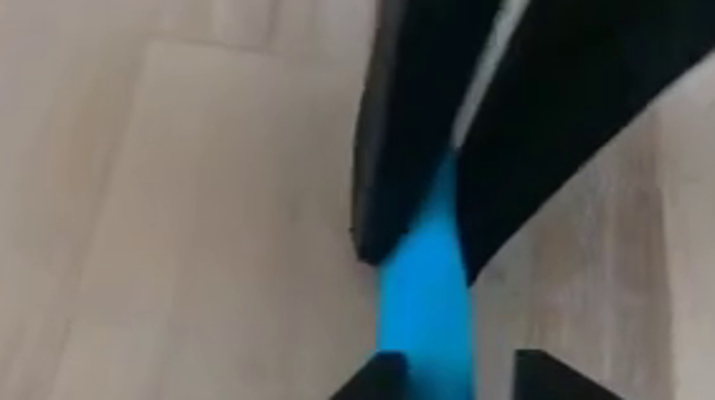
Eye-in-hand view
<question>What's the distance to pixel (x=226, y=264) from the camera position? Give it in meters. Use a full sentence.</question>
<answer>In camera coordinates, pixel (x=226, y=264) has a depth of 0.121 m.</answer>
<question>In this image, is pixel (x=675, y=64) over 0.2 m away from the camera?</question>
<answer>no</answer>
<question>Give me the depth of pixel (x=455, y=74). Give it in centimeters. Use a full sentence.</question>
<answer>The range from the camera to pixel (x=455, y=74) is 9.8 cm.</answer>
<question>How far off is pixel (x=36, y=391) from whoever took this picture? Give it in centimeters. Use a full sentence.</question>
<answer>The camera sees pixel (x=36, y=391) at a depth of 10.8 cm.</answer>
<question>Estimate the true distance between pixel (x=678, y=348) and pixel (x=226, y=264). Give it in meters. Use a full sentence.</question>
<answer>The direct distance between pixel (x=678, y=348) and pixel (x=226, y=264) works out to 0.073 m.</answer>
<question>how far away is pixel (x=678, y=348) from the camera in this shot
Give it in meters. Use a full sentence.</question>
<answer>Pixel (x=678, y=348) appears at a camera distance of 0.130 m.</answer>
